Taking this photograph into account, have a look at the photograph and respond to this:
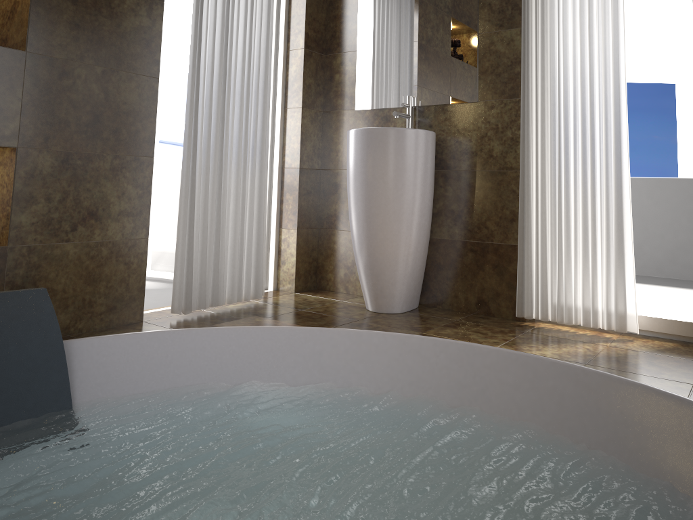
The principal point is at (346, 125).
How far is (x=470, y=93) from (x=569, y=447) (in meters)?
2.03

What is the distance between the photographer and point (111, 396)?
1.40 meters

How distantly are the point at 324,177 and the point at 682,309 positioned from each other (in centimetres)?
220

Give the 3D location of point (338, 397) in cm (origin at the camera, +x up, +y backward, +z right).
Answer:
(-67, -144, -2)

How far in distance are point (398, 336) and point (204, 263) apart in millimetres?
1402

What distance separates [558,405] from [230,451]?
72 cm

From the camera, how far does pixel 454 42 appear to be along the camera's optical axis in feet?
10.3

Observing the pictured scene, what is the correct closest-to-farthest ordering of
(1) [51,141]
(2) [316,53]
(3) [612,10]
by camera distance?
(1) [51,141] < (3) [612,10] < (2) [316,53]

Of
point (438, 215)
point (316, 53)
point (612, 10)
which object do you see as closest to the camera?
point (612, 10)

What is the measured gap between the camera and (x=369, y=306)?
290 cm

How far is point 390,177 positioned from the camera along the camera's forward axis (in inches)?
111

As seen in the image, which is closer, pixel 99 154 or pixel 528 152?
pixel 99 154

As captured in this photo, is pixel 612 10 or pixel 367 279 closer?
pixel 612 10

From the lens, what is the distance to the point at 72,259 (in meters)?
2.29

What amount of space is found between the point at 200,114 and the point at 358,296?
4.47 ft

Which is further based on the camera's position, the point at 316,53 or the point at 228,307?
the point at 316,53

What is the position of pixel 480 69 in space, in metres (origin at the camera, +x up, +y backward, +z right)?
(0.29, -3.03, 0.70)

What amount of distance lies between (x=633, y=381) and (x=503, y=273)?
1623mm

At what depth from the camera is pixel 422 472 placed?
42.7 inches

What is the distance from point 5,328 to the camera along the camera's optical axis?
51.9 inches

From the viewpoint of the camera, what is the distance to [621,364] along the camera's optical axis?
211 centimetres

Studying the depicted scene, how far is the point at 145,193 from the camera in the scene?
8.44 feet

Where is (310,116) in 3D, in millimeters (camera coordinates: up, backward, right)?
(56, -3524, -214)
